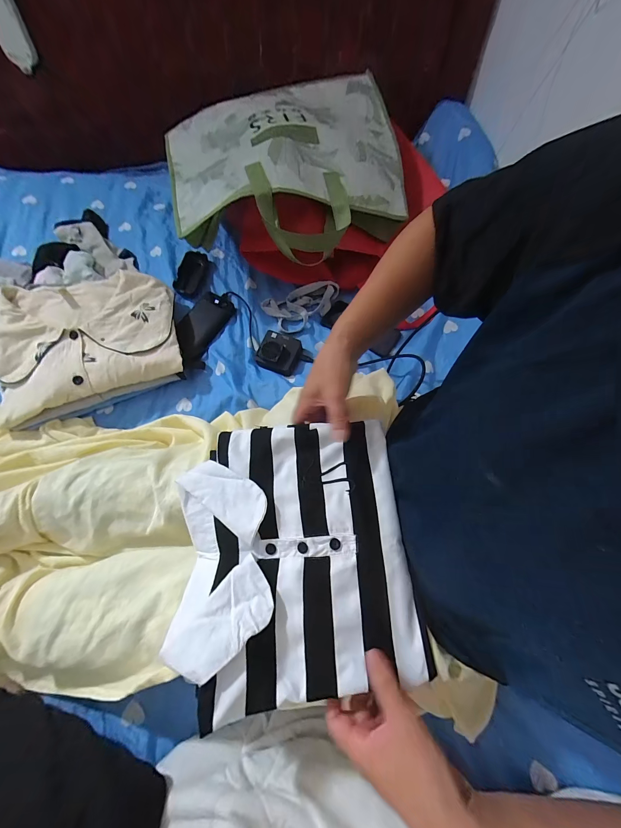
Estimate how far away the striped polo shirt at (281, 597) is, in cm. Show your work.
Edge pixels: (248, 429), (308, 704)
Real size ≈ 32.2 cm
Apparent size = sqrt((308 - 248)^2 + (704 - 429)^2) = 281 px
Focal length ≈ 290 px
Distance from the camera = focal length * real size / apparent size = 290 * 32.2 / 281 = 33.2 cm
